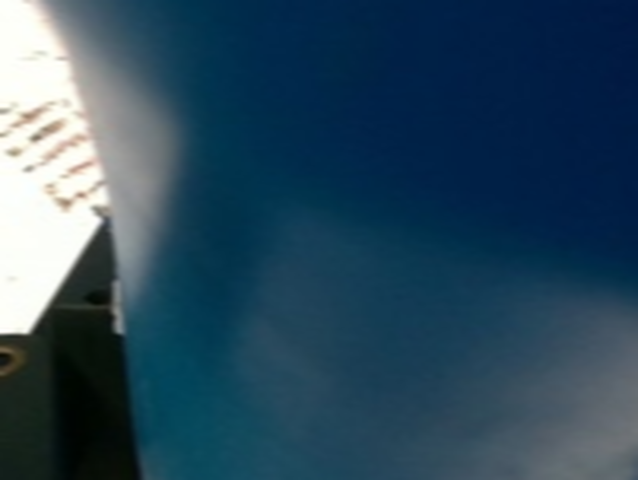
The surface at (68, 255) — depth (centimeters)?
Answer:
about 19.2cm
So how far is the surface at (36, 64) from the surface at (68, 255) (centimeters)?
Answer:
about 10.2cm
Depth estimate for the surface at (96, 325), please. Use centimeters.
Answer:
about 8.0cm
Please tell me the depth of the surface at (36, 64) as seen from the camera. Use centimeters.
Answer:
about 25.5cm
